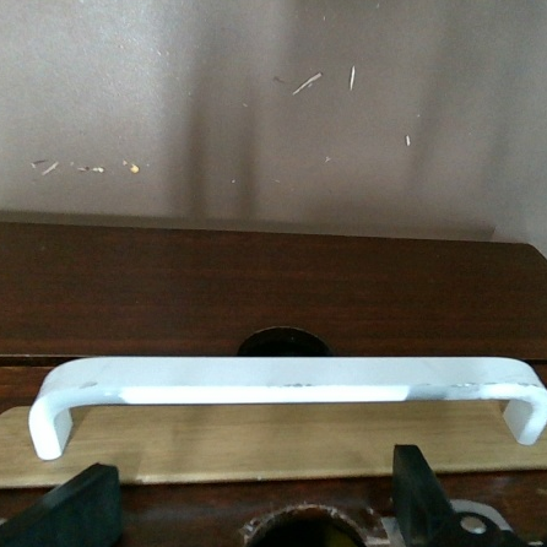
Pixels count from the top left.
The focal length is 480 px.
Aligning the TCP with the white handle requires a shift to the left.
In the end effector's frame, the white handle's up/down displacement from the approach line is 3 cm up.
